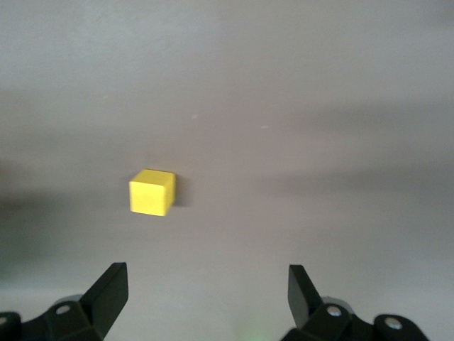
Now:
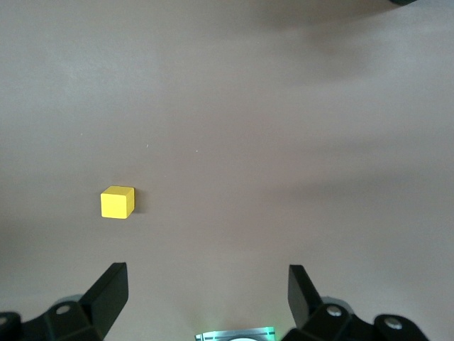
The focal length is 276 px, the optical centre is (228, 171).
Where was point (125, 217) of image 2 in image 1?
[162, 213]
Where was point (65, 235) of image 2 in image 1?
[88, 227]
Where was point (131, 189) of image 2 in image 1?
[171, 175]
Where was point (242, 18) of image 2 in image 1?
out of view
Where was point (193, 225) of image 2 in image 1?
[250, 226]
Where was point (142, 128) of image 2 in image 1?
[189, 90]
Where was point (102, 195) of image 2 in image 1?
[132, 183]
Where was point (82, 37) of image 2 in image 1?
out of view
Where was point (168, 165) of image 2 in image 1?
[222, 145]
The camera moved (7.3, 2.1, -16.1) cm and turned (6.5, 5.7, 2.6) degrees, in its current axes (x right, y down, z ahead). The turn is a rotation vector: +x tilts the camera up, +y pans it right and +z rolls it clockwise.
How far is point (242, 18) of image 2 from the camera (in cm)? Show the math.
Same point in image 1: out of view, so can't triangulate
Depth ≈ 48.4 cm
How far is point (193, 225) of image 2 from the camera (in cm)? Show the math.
Same point in image 1: (250, 226)
Lens distortion: small
With the camera's turn undone = (250, 226) rotated by (-6.5, -5.7, -2.6) degrees = (226, 259)
Disparity in y = 259 - 225 = 34 px
Pixels from centre = 259 - 171 = 88 px
Depth = (focal length · move down - pixels from centre · move ahead) / disparity = (276 · 2.1 - 88 · (-16.1)) / 34 = (579.6 - (-1416.8)) / 34 = 1996.4 / 34 = 58.7 cm
